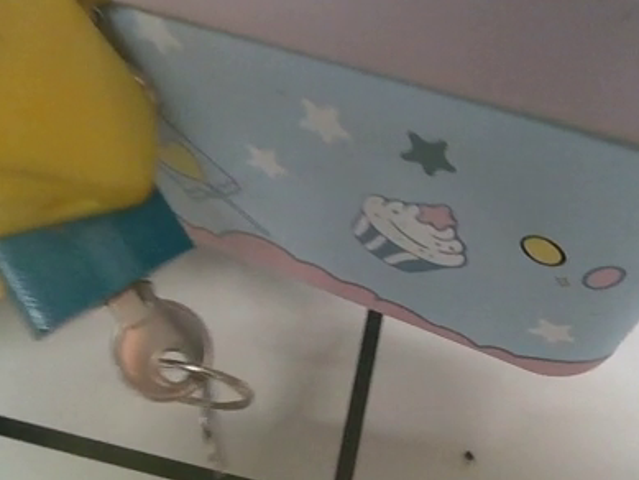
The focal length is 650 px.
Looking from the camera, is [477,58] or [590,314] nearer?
[477,58]

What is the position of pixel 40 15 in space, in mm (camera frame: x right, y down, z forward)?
(-31, -25, 72)

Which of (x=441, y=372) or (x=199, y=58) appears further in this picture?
(x=441, y=372)

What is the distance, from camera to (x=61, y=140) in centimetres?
7.3

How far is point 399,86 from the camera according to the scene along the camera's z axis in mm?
77

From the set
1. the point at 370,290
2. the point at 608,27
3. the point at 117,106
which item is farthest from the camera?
the point at 370,290

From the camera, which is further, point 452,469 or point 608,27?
point 452,469

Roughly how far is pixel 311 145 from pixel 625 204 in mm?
40

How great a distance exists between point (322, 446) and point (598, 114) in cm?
9.0

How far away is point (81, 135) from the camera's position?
0.076 metres

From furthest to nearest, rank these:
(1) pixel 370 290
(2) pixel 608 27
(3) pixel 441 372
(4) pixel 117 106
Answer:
(3) pixel 441 372 > (1) pixel 370 290 > (4) pixel 117 106 > (2) pixel 608 27

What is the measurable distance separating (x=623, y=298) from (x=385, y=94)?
45 mm

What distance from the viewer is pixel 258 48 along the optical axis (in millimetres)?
81

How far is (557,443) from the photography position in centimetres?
13.9

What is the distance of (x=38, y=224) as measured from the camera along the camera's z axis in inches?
3.13

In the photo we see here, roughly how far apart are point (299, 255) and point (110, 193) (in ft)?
0.147

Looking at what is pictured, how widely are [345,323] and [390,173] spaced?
6.3cm

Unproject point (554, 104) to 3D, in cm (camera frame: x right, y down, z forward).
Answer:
(2.4, -1.4, 7.0)

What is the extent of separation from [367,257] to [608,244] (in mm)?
39

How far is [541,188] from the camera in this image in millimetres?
81

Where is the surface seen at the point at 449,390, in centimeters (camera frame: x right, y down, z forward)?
(2.8, 3.3, 14.2)

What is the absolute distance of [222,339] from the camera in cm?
14.2

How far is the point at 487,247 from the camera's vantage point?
94mm
